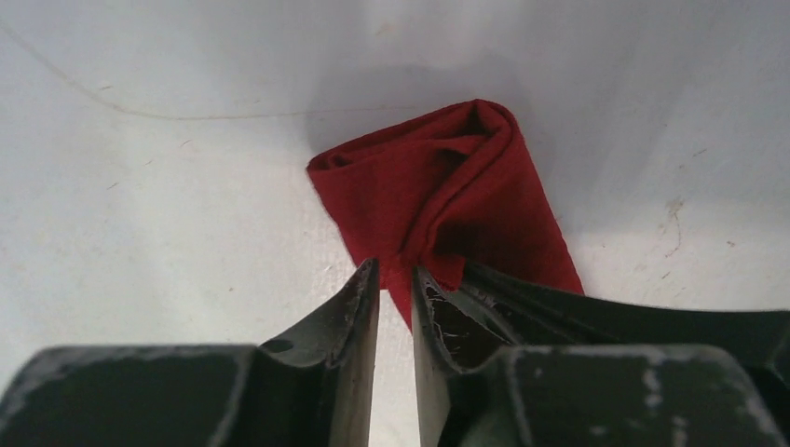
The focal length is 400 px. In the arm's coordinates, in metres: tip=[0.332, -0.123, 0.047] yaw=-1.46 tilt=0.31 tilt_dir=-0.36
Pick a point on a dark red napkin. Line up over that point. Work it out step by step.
Dark red napkin: pixel (429, 188)
Going straight down, the gripper lands at: (387, 246)
Error right in the image ≈ 0.018 m
Error up in the image ≈ 0.023 m
Image right, in the arm's axes = (cos(yaw), sin(yaw)) = (cos(-1.46), sin(-1.46)) = (0.111, -0.994)
Image up, in the arm's axes = (-sin(yaw), cos(yaw)) = (0.994, 0.111)
Move = error right × image right + error up × image up = 0.018 × (0.111, -0.994) + 0.023 × (0.994, 0.111) = (0.025, -0.015) m
Target = tip + move = (0.332, -0.123) + (0.025, -0.015) = (0.357, -0.138) m
Length of the move = √(0.025² + (-0.015)²) = 0.029 m
Lined up to begin with (within 0.02 m)? 0.029 ≥ 0.02, so no
